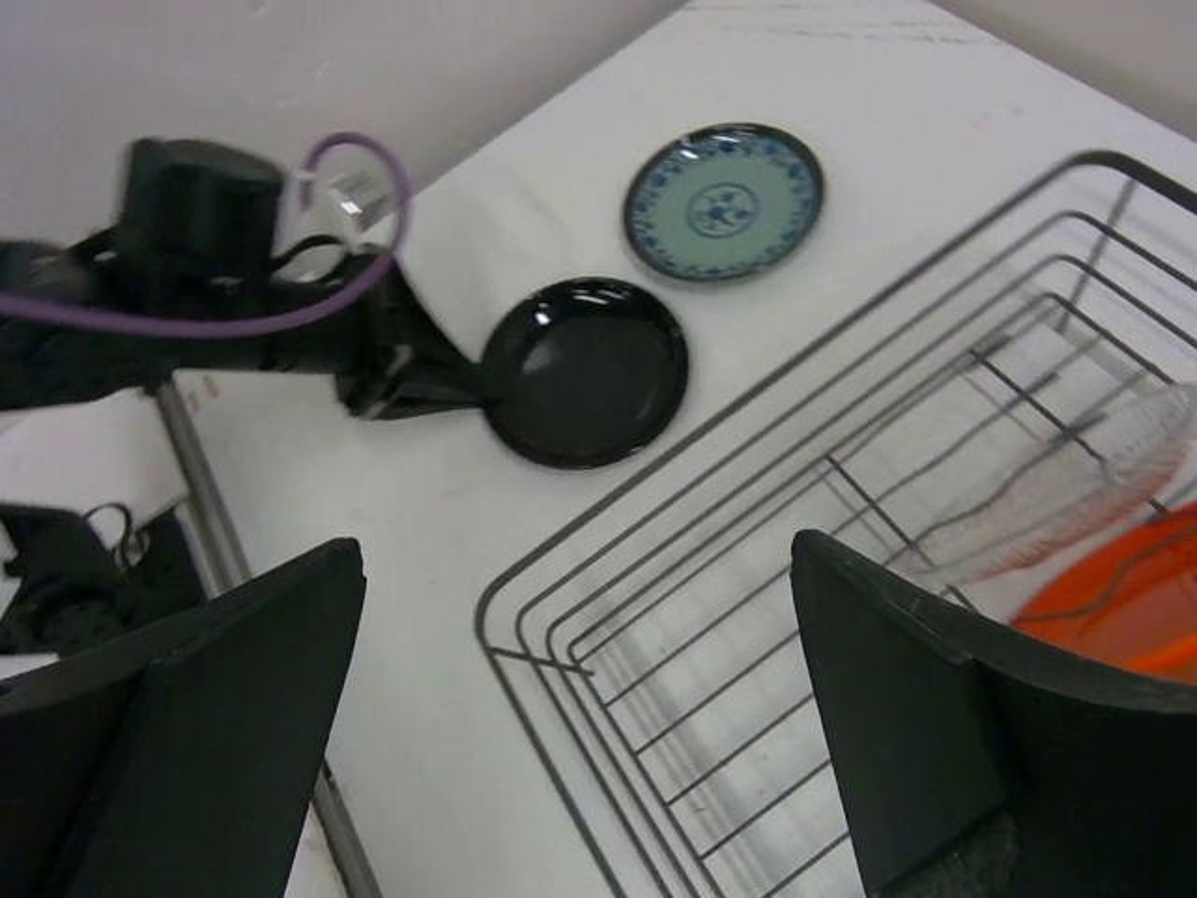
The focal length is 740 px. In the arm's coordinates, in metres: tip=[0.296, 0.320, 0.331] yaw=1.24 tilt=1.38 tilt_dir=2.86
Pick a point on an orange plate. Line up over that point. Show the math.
Orange plate: pixel (1128, 580)
Going straight down, the gripper lands at: (728, 742)
Gap right in the image ≈ 0.203 m
Gap up in the image ≈ 0.058 m
Image right, in the arm's axes = (cos(yaw), sin(yaw)) = (cos(1.24), sin(1.24)) = (0.325, 0.946)
Image up, in the arm's axes = (-sin(yaw), cos(yaw)) = (-0.946, 0.325)
Move = gap right × image right + gap up × image up = 0.203 × (0.325, 0.946) + 0.058 × (-0.946, 0.325) = (0.011, 0.211) m
Target = tip + move = (0.296, 0.320) + (0.011, 0.211) = (0.307, 0.531) m
Length of the move = √(0.011² + 0.211²) = 0.211 m
Already lined up (within 0.02 m)? 0.211 ≥ 0.02, so no
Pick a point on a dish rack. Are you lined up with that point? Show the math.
Dish rack: pixel (642, 644)
Going straight down, the gripper lands at: (728, 742)
Gap right in the image ≈ -0.046 m
Gap up in the image ≈ 0.057 m
Image right, in the arm's axes = (cos(yaw), sin(yaw)) = (cos(1.24), sin(1.24)) = (0.325, 0.946)
Image up, in the arm's axes = (-sin(yaw), cos(yaw)) = (-0.946, 0.325)
Move = gap right × image right + gap up × image up = -0.046 × (0.325, 0.946) + 0.057 × (-0.946, 0.325) = (-0.069, -0.025) m
Target = tip + move = (0.296, 0.320) + (-0.069, -0.025) = (0.227, 0.295) m
Length of the move = √((-0.069)² + (-0.025)²) = 0.073 m
Lined up (within 0.02 m)? 0.073 ≥ 0.02, so no
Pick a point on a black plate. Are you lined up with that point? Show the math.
Black plate: pixel (588, 360)
Going straight down, the gripper lands at: (728, 742)
Gap right in the image ≈ -0.075 m
Gap up in the image ≈ 0.259 m
Image right, in the arm's axes = (cos(yaw), sin(yaw)) = (cos(1.24), sin(1.24)) = (0.325, 0.946)
Image up, in the arm's axes = (-sin(yaw), cos(yaw)) = (-0.946, 0.325)
Move = gap right × image right + gap up × image up = -0.075 × (0.325, 0.946) + 0.259 × (-0.946, 0.325) = (-0.269, 0.013) m
Target = tip + move = (0.296, 0.320) + (-0.269, 0.013) = (0.027, 0.333) m
Length of the move = √((-0.269)² + 0.013²) = 0.269 m
Lined up (within 0.02 m)? 0.269 ≥ 0.02, so no
